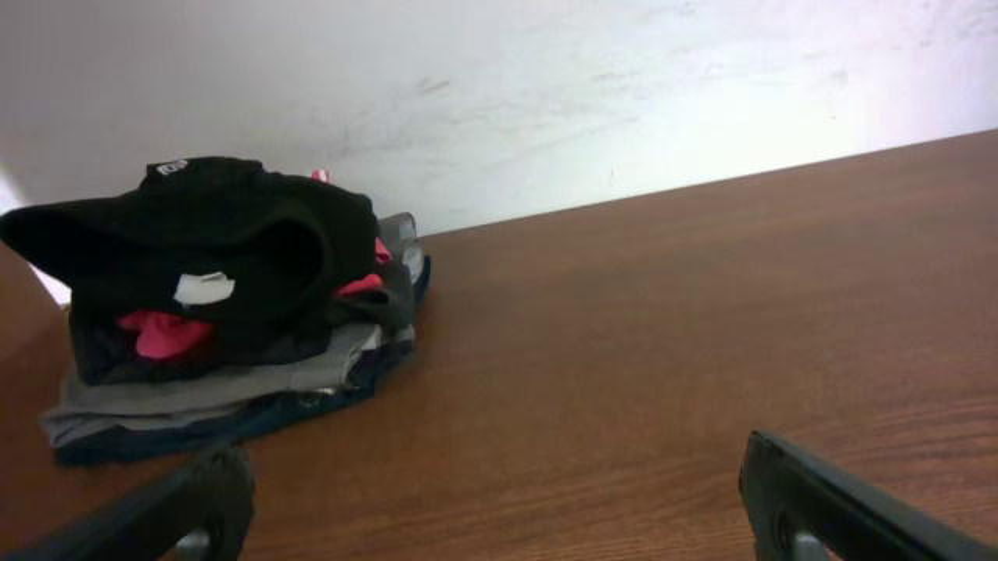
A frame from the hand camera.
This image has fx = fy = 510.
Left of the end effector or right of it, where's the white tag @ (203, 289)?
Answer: From what I can see, left.
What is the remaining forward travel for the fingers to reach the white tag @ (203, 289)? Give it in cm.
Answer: 19.9 centimeters more.
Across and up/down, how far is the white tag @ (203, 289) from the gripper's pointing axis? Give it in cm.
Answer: Move 17.9 centimeters left and 6.5 centimeters down.
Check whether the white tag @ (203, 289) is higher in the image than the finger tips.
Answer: Yes.
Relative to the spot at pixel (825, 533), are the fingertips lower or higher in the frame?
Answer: The fingertips are higher in the frame.
